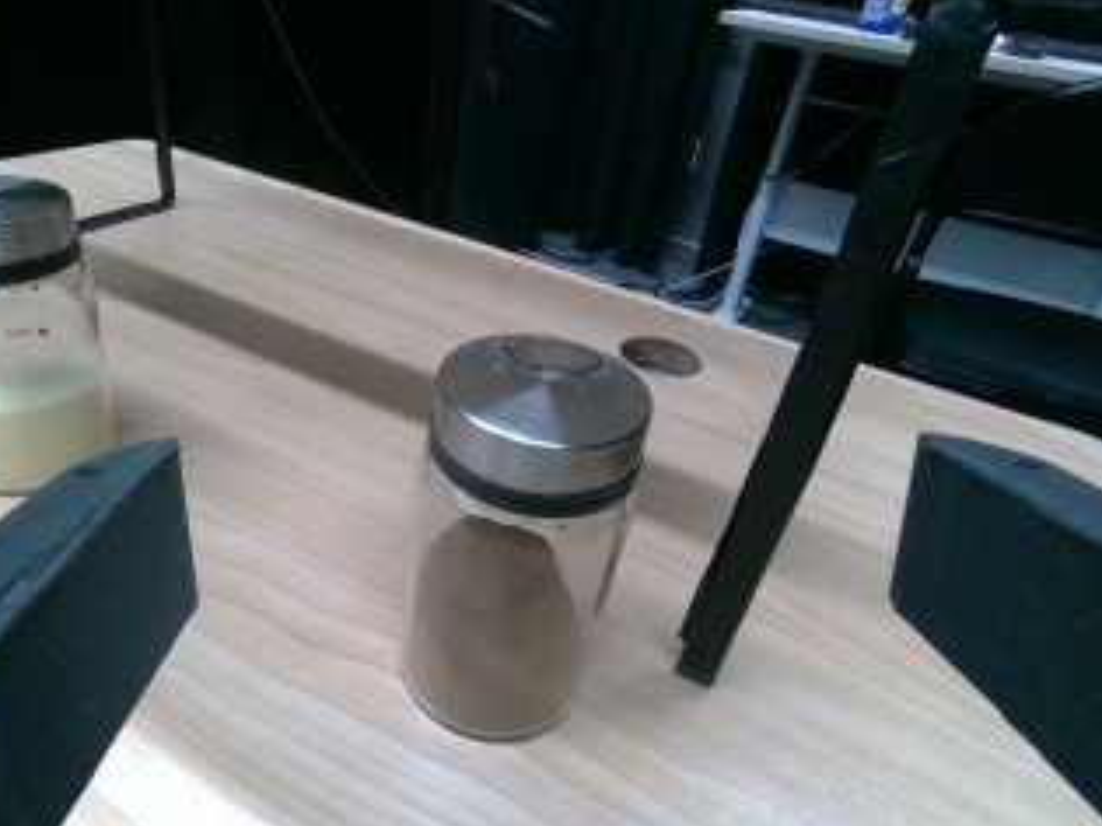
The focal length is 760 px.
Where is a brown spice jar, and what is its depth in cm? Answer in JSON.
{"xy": [533, 530], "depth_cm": 18.4}
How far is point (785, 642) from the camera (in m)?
0.269
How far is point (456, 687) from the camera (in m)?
0.213
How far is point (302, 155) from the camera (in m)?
1.681
